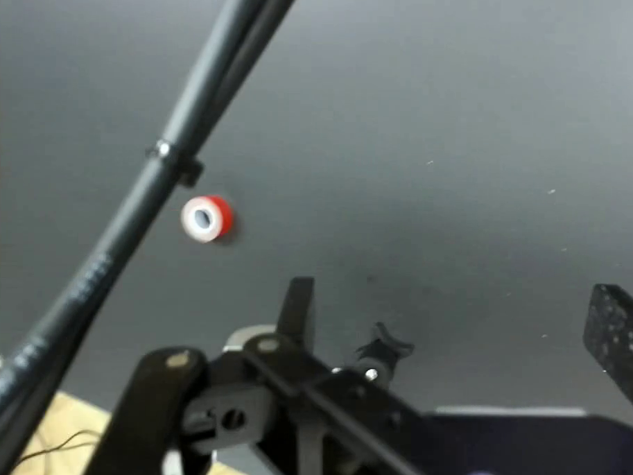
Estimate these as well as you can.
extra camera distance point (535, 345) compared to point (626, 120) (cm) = 7.6
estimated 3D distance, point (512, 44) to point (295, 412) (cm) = 46.3
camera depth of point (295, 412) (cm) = 9.7
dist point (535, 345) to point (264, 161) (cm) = 35.8
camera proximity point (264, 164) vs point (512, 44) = point (512, 44)
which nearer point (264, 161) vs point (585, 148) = point (585, 148)
